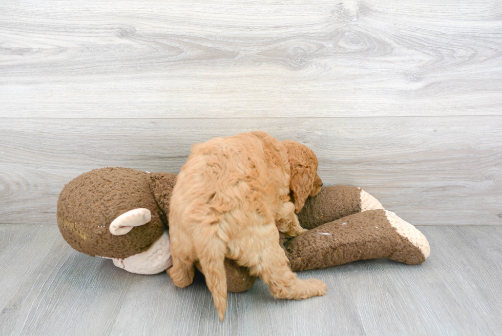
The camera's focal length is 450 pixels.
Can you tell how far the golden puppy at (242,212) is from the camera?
About 66.8 cm.
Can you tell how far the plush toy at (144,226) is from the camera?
About 75.7 cm.
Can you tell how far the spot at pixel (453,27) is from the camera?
About 84.3 cm.
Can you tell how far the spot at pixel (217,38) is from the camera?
About 84.6 cm.
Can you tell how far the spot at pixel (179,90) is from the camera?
About 87.0 cm.
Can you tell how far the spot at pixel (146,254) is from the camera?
About 78.0 cm.
